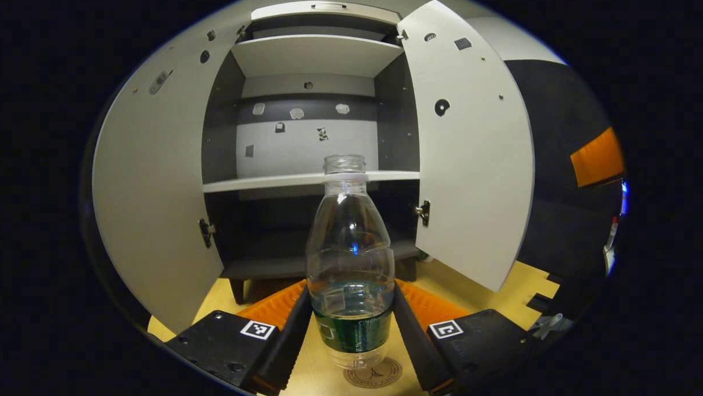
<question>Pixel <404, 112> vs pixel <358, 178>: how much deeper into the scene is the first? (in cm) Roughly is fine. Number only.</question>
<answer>33</answer>
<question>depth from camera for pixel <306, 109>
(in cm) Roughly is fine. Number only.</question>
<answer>55</answer>
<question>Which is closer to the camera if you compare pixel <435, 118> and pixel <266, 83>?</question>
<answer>pixel <435, 118></answer>
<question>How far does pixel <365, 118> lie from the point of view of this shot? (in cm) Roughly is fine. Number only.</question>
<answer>62</answer>
